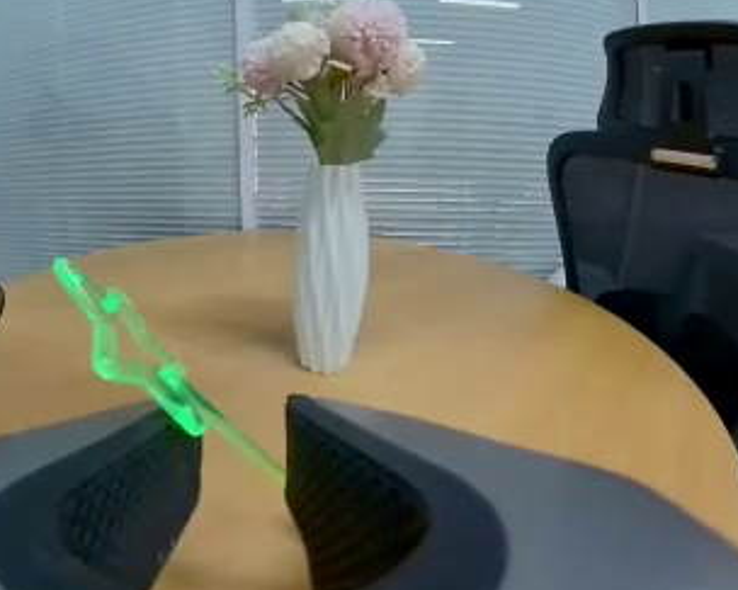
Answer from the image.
> Is it the point at (180, 469) or the point at (336, 27) that's farther from the camera?
the point at (336, 27)
> Is the point at (47, 40) or is the point at (331, 256) the farther one from the camera?
the point at (47, 40)
> Check whether the point at (15, 149) lies at a greater depth than the point at (559, 331). (yes/no)
yes
> is the camera less than 0.5 m away from the point at (384, 61)
(yes/no)
yes
> How far is the point at (559, 331) from the point at (180, 469)?
0.54 m
